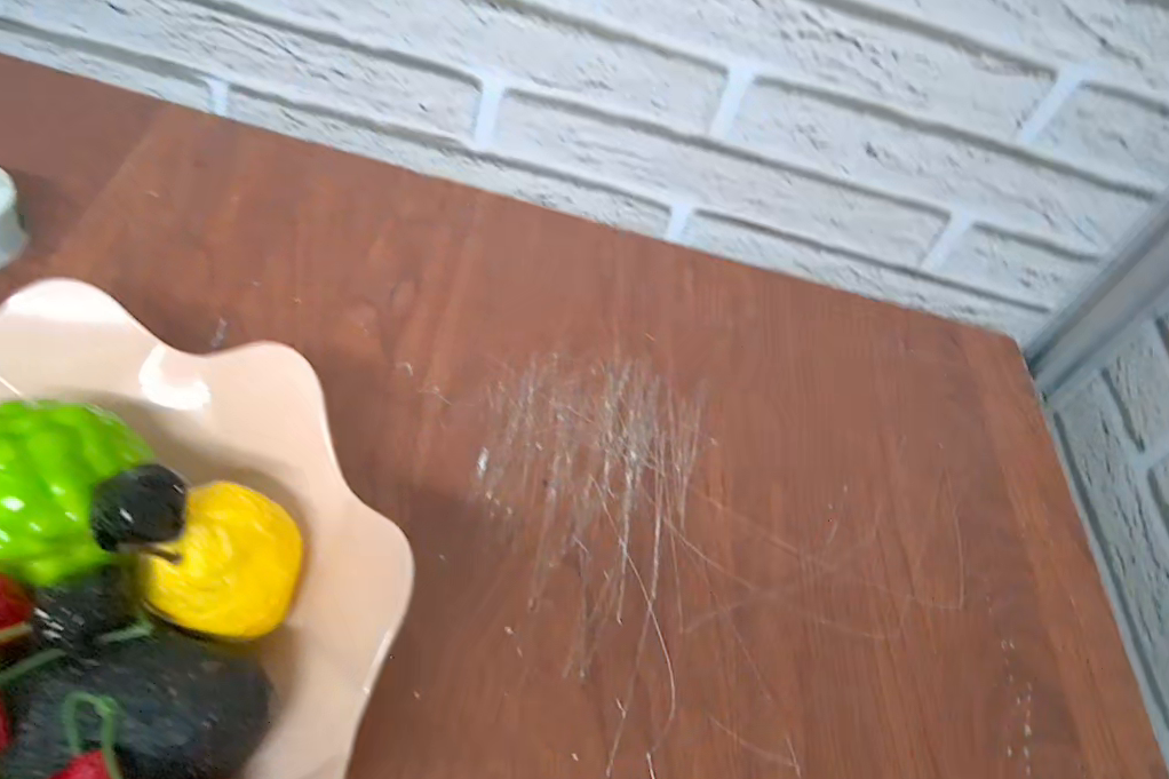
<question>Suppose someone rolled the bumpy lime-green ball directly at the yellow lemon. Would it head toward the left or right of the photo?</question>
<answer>right</answer>
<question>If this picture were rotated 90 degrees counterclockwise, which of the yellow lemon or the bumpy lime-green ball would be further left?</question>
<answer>the bumpy lime-green ball</answer>
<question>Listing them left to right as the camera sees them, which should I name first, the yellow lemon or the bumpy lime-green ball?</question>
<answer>the bumpy lime-green ball</answer>
